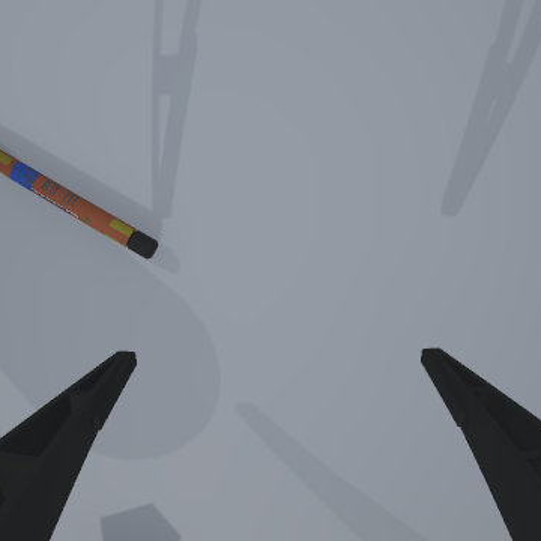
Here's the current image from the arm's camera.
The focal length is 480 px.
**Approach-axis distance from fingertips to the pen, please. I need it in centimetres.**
2.2 cm.

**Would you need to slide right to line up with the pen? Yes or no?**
No.

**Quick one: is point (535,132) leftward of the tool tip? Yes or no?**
No.

